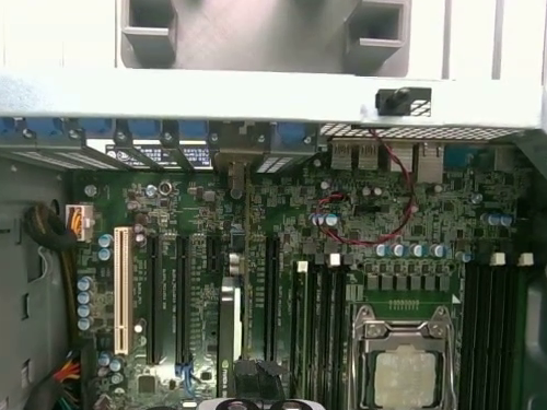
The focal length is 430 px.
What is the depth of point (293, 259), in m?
0.30
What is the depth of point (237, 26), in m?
0.31
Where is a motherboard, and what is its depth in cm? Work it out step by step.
Pixel: (323, 272)
Edge pixels: (78, 284), (464, 288)
Span in the image = √((464 − 78)² + (288 − 284)²) = 386 px
Physical span ≈ 27.1 cm
Depth = focal length × physical span / span in the image = 430 × 27.1 / 386 = 30.2 cm
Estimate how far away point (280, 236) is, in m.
0.30
